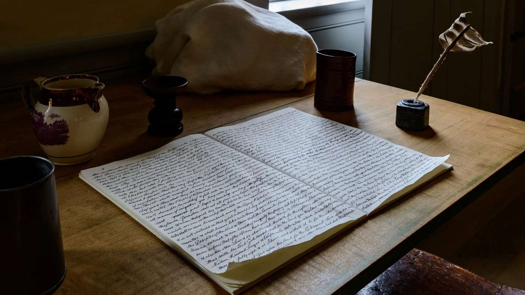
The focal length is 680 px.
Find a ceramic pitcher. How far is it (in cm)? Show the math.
Position in the image: (68, 116)
Opposite edges: (58, 76), (78, 162)
Span in the image = sqrt((78 - 58)^2 + (162 - 76)^2) = 88 px
Actual span ≈ 13.3 cm
Depth = focal length * actual span / span in the image = 680 * 13.3 / 88 = 102.8 cm
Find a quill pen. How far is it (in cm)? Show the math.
Position in the image: (455, 43)
Opposite edges: (413, 101), (470, 26)
Span in the image = sqrt((470 - 413)^2 + (101 - 26)^2) = 94 px
Actual span ≈ 15.6 cm
Depth = focal length * actual span / span in the image = 680 * 15.6 / 94 = 112.9 cm
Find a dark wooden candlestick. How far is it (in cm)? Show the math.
Position in the image: (165, 105)
Opposite edges: (164, 136), (165, 75)
Span in the image = sqrt((165 - 164)^2 + (136 - 75)^2) = 61 px
Actual span ≈ 10.3 cm
Depth = focal length * actual span / span in the image = 680 * 10.3 / 61 = 114.8 cm
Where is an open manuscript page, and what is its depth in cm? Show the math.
Position in the image: (216, 201)
Opposite edges: (80, 176), (361, 216)
Span in the image = sqrt((361 - 80)^2 + (216 - 176)^2) = 284 px
Actual span ≈ 39.2 cm
Depth = focal length * actual span / span in the image = 680 * 39.2 / 284 = 93.9 cm
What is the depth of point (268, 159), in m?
1.058
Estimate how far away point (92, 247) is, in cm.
86.4
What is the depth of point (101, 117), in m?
1.049
